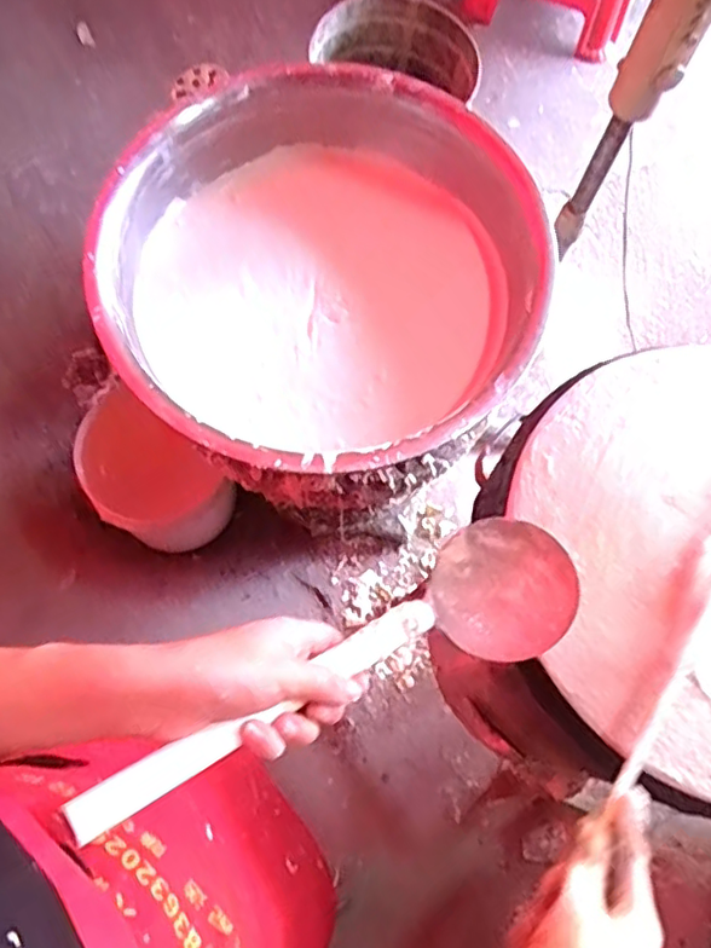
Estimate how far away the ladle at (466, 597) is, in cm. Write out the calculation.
Endpoints: (60, 811), (579, 593)
Actual size ≈ 32.3 cm
Size in pixels = √((579 - 60)² + (811 - 593)²) = 563 px
Focal length ≈ 710 px
Distance = focal length × actual size / size in pixels = 710 × 32.3 / 563 = 40.7 cm
